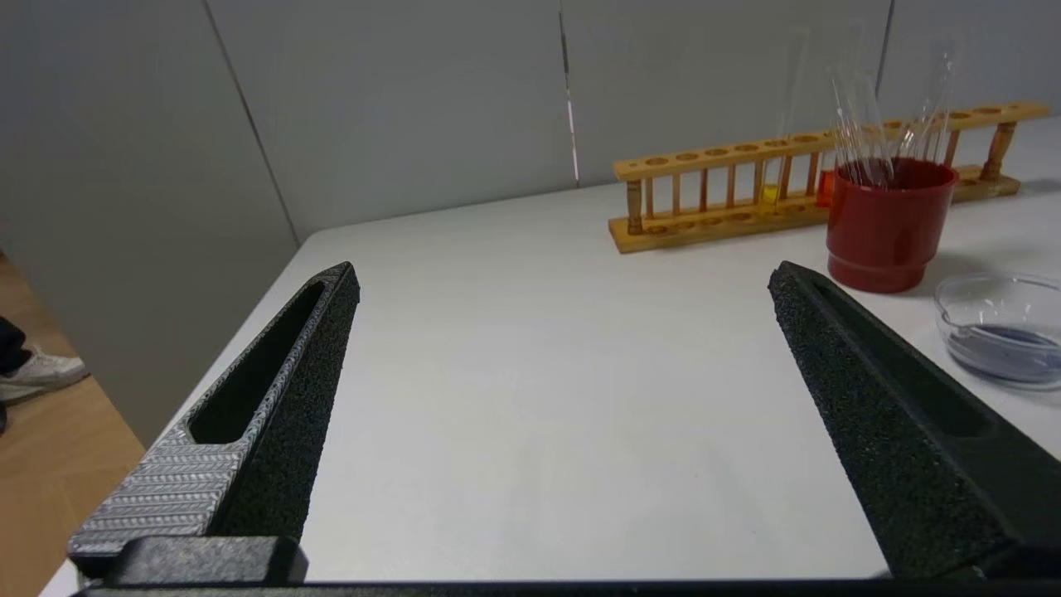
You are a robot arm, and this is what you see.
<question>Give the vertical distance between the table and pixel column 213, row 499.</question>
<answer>8.2 inches</answer>
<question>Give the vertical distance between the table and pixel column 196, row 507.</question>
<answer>8.2 inches</answer>
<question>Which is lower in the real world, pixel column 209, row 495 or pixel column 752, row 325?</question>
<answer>pixel column 752, row 325</answer>
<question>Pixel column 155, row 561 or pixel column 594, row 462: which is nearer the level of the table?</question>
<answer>pixel column 594, row 462</answer>
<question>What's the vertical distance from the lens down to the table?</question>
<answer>10.2 inches</answer>
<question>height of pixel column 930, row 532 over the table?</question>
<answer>7.2 inches</answer>
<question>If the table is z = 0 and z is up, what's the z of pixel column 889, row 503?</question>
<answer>7.0 inches</answer>
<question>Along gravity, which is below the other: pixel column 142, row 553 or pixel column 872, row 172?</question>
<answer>pixel column 872, row 172</answer>
